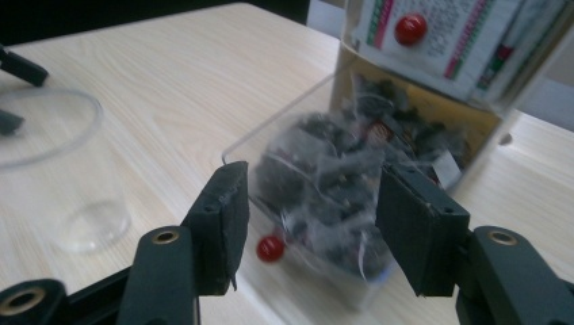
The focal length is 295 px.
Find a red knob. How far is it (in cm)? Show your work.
Location: (269, 247)
Edges: (256, 248), (283, 248)
Span in pixels = 283 - 256 = 27 px
Physical span: about 1.6 cm
Distance = focal length * physical span / span in pixels = 295 * 1.6 / 27 = 17.5 cm
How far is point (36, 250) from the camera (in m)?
0.201
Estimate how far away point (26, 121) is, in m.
0.171
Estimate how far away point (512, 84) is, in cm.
16.3
